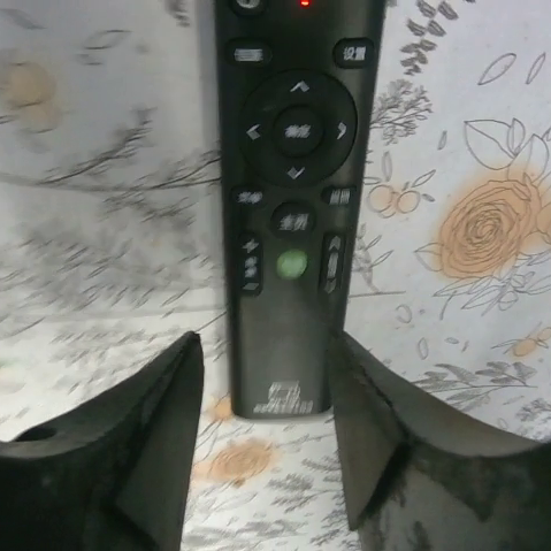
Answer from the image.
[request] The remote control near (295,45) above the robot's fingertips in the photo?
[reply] yes
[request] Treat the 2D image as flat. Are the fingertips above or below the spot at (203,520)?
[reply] above
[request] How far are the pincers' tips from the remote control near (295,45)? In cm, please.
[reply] 8.1
